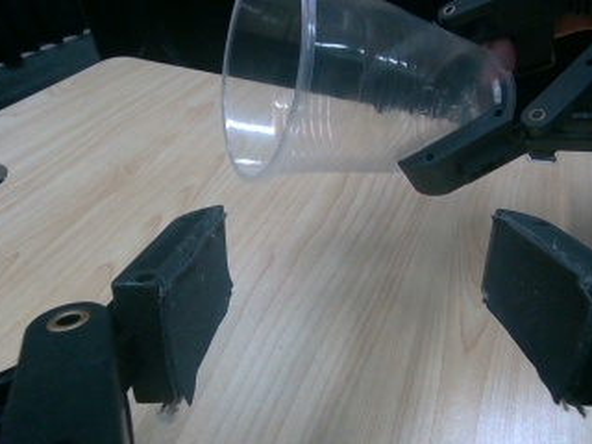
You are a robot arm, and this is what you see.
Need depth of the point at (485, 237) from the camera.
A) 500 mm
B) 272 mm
B
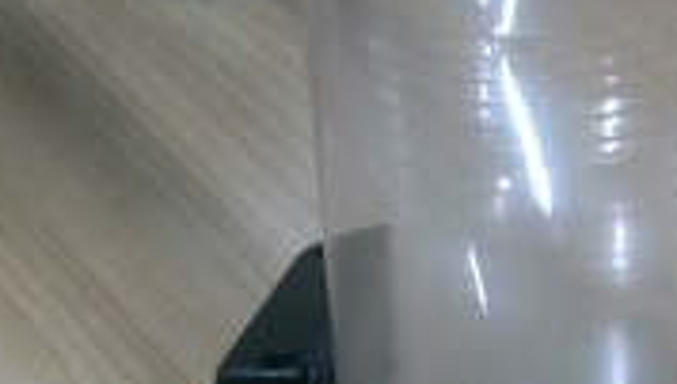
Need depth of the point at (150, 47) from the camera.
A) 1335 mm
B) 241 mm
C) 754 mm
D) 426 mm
B
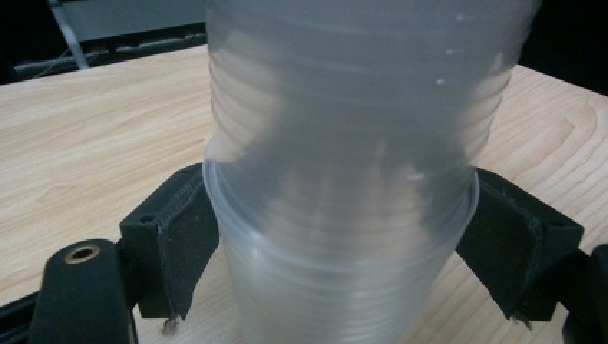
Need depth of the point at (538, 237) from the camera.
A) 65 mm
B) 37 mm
A
